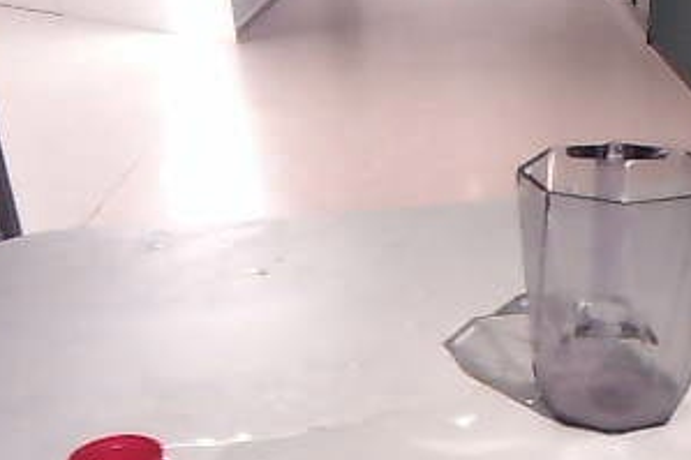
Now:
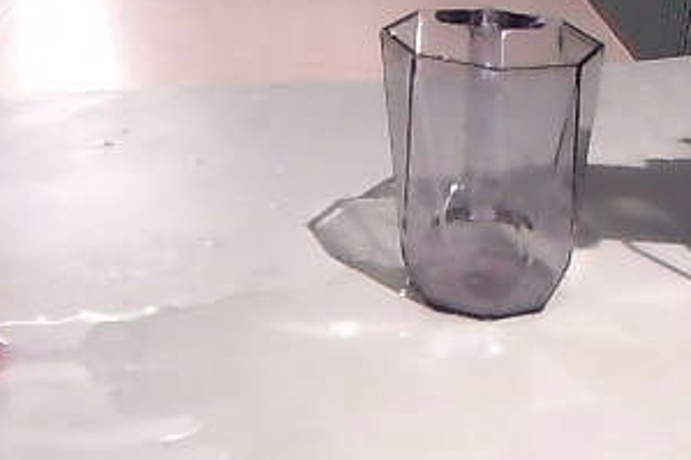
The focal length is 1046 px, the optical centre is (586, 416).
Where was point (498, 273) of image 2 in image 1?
[625, 387]
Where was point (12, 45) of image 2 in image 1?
[164, 164]
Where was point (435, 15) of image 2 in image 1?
[566, 151]
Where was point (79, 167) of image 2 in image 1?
[238, 294]
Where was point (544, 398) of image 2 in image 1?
out of view
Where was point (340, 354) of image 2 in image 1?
out of view
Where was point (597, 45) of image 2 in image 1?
out of view
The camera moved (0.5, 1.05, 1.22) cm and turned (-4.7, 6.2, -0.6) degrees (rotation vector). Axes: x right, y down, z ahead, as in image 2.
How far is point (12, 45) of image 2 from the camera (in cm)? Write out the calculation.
Same point in image 1: (164, 164)
Lens distortion: small
With the camera's turn undone = (164, 164) rotated by (4.7, -6.2, 0.6) degrees = (17, 50)
Disparity in x = 17 - 12 = 5 px, too small to triangulate
Depth: about 297.4 cm
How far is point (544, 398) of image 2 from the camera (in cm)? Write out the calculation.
Same point in image 1: out of view, so can't triangulate
Depth: about 38.5 cm
